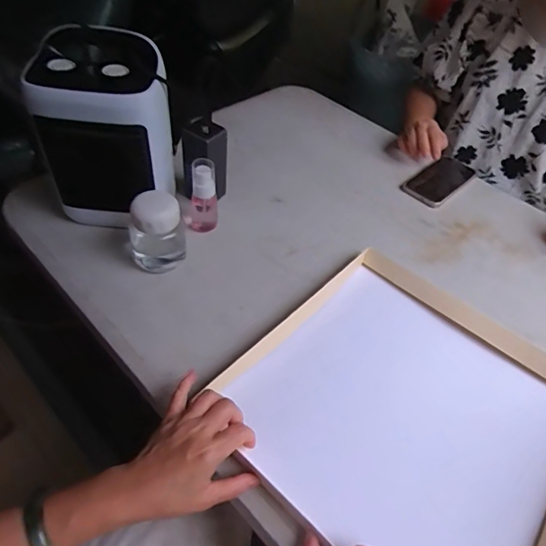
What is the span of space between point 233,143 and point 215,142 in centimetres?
23.3

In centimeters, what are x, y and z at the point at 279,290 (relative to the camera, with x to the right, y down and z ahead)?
(1.0, 2.5, 61.8)

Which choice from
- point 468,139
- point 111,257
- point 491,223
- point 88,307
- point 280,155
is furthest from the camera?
point 468,139

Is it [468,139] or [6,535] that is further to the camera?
[468,139]

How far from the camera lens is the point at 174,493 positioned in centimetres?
38.4

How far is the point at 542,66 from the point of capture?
0.828 m

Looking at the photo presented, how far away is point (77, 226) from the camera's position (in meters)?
0.669

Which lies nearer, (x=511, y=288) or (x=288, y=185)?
(x=511, y=288)

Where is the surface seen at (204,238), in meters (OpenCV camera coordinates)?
(-0.108, -0.054, 0.680)

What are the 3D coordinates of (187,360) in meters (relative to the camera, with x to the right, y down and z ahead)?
(-0.105, 0.107, 0.527)

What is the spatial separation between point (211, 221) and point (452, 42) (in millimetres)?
667

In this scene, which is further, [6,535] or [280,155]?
[280,155]

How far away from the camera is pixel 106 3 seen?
1.112m

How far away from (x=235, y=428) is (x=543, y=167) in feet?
2.856

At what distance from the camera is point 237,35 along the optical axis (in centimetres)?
192.1

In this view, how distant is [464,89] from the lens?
0.935 m

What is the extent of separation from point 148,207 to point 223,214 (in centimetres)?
17.7

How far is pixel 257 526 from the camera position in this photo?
0.417 m

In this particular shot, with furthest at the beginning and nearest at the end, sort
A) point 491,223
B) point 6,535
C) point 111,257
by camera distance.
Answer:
point 491,223 > point 111,257 > point 6,535

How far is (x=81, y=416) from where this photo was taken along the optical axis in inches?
57.99

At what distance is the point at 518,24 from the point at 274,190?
0.577 metres

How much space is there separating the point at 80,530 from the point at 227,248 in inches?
16.14

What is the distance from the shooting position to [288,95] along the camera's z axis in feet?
3.467
